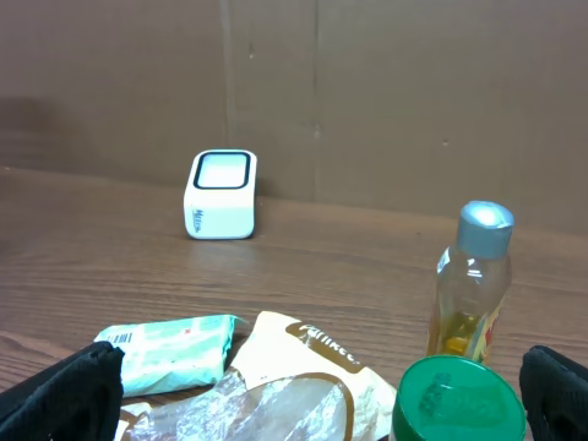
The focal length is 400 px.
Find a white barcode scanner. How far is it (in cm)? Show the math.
Pixel: (221, 181)
Edge pixels: (185, 194), (254, 194)
Size in pixels = 254 − 185 = 69 px
Physical size ≈ 8.7 cm
Depth = focal length × physical size ÷ size in pixels = 400 × 8.7 ÷ 69 = 50.4 cm
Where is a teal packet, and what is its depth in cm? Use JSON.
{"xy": [175, 349], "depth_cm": 31.2}
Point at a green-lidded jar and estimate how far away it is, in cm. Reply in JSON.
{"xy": [458, 403], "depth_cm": 20.6}
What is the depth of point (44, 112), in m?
0.719
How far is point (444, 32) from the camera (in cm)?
50.6
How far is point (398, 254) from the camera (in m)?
0.506
